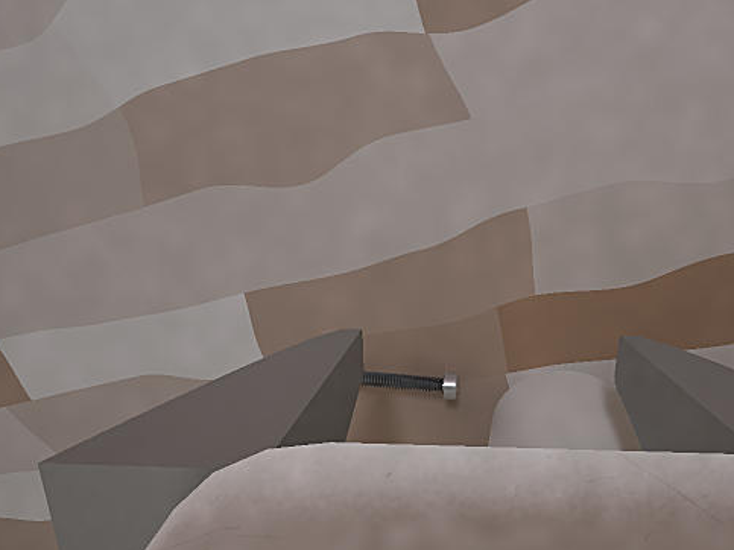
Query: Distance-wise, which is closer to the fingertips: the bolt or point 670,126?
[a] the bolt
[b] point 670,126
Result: a
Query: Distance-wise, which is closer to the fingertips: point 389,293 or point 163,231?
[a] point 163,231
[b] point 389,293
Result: b
